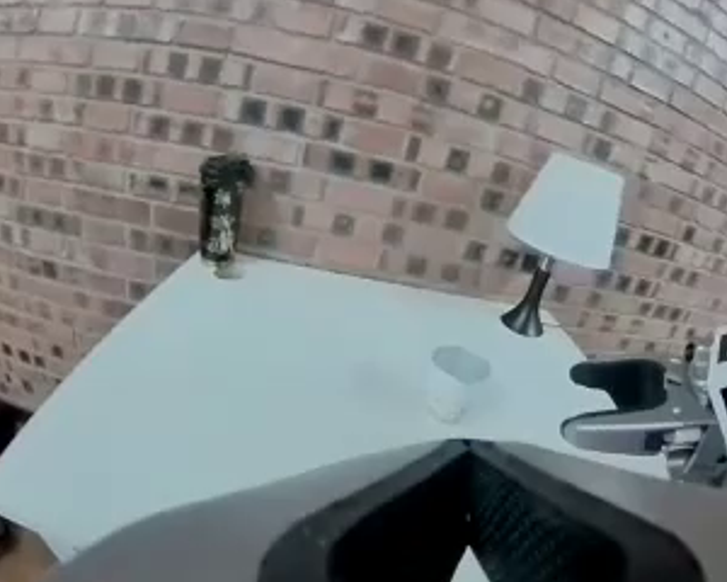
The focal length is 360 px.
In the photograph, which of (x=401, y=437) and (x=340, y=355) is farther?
(x=340, y=355)

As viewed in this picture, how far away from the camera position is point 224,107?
66.6cm

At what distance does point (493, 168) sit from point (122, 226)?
80.9 centimetres

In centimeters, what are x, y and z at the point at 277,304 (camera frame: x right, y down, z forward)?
(-14.8, 2.3, 64.6)

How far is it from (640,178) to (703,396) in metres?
0.722

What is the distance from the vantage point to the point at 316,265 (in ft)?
2.617

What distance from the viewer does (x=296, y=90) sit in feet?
2.124

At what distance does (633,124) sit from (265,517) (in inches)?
36.30

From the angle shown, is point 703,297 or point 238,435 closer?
point 238,435

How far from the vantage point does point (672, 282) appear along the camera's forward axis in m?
0.791

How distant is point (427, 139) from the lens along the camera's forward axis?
26.50 inches

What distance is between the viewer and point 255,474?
35.5cm

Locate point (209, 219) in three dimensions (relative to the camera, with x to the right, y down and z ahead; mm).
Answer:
(-284, -127, 671)

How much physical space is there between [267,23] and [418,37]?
279 millimetres

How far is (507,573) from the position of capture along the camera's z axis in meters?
0.081

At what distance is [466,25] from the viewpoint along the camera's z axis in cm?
57.2

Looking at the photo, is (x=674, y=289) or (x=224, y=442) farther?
(x=674, y=289)

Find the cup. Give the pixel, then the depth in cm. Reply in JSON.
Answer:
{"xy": [456, 379], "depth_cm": 40.7}
